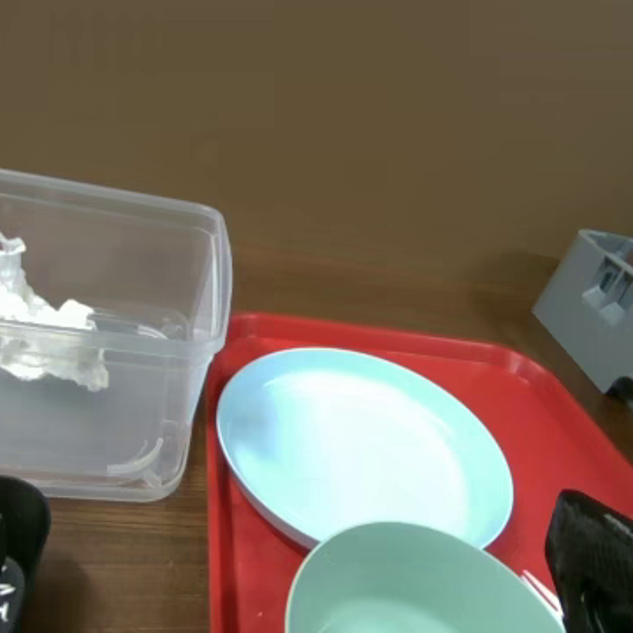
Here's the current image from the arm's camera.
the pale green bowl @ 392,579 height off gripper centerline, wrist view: 6.1 inches down
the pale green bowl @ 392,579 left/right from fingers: 2.2 inches right
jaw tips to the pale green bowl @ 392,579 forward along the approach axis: 4.6 inches
